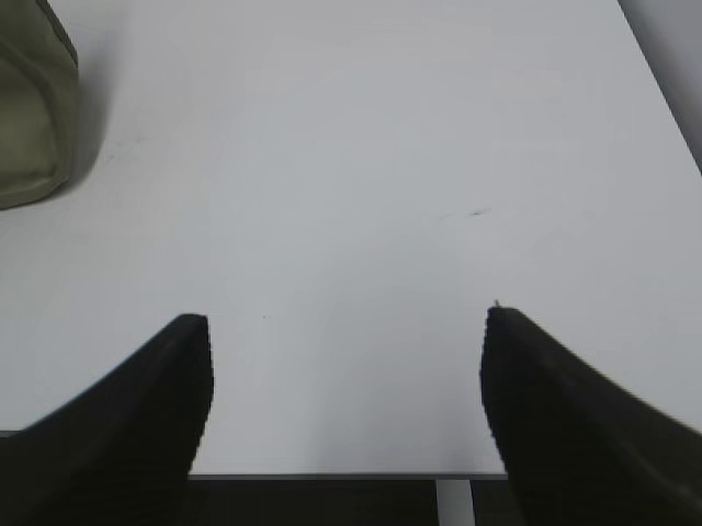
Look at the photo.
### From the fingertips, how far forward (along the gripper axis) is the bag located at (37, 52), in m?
It's 0.27 meters.

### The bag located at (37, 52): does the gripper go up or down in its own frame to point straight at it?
It's up in the gripper's frame.

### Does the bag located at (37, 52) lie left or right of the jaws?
Left.

